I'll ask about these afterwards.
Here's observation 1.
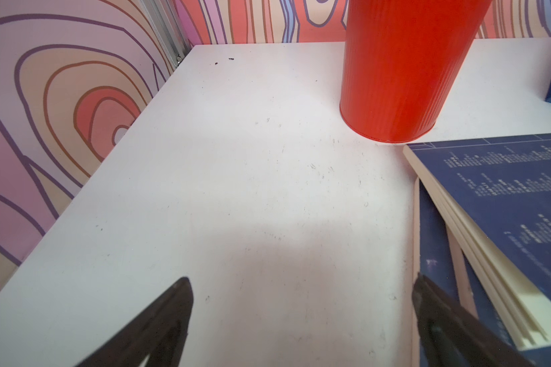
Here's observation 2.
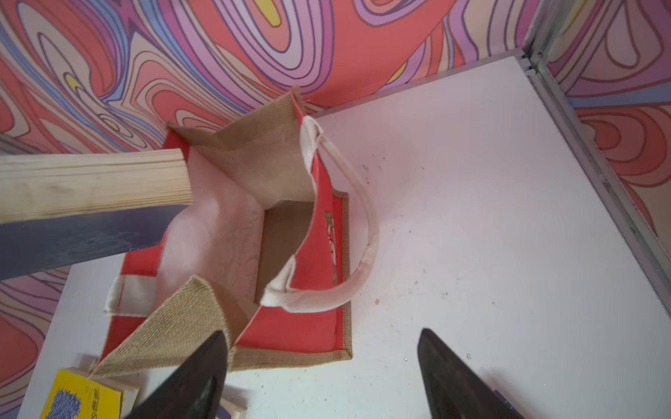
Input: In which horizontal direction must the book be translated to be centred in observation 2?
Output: right
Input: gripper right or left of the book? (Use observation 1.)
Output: left
